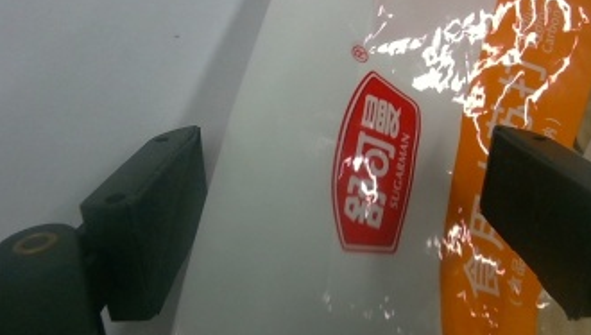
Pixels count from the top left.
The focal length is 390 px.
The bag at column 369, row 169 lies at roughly 0.097 meters from the camera.
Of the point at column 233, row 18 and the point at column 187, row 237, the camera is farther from the point at column 233, row 18.
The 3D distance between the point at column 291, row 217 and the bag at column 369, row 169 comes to 0.023 meters.
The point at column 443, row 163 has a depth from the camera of 0.101 meters.
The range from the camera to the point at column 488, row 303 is 0.102 meters.
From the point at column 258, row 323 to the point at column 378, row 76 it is 0.069 meters.
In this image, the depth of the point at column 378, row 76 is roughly 0.102 meters.
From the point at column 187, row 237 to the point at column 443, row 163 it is 0.067 meters.
